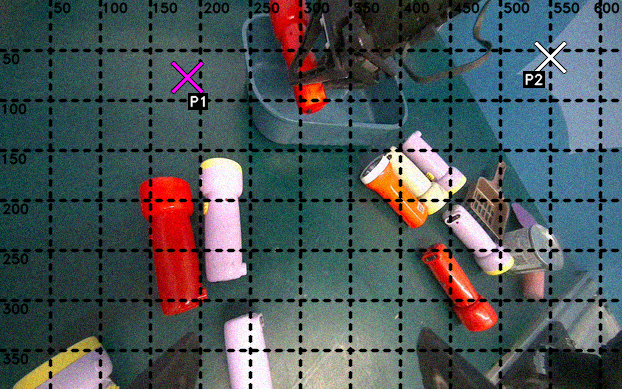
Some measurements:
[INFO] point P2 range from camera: 17.7 in
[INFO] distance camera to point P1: 11.3 in
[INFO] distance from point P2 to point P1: 27.2 in
